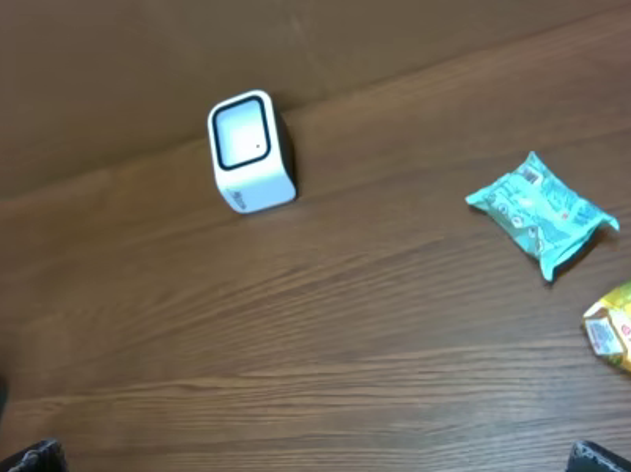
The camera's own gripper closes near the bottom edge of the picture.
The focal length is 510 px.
[request] What's the approach distance from the fingertips to the barcode at x=606, y=343, in mm? Roughly is fine.
[reply] 287 mm
[request] Looking at the gripper, is the barcode at x=606, y=343 off to its left or its right?
[reply] right
